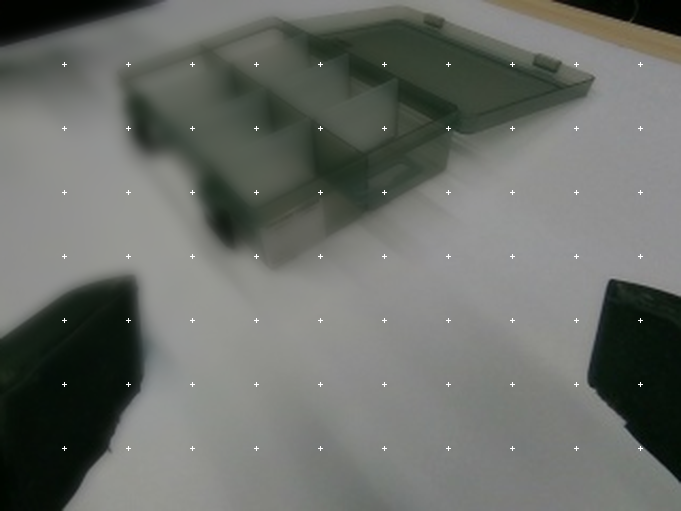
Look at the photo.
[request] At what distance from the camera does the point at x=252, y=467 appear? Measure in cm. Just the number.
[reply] 17.2
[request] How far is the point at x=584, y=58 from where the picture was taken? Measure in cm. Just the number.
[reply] 37.0
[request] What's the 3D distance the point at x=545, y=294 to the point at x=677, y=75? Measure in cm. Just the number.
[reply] 24.3
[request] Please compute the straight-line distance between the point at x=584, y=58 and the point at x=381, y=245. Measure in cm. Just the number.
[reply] 25.8
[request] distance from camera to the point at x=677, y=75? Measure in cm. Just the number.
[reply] 34.3
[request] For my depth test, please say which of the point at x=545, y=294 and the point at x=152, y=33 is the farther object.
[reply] point at x=152, y=33
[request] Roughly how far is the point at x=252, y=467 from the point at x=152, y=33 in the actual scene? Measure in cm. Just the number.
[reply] 45.3
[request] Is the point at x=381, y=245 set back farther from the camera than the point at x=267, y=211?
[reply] yes
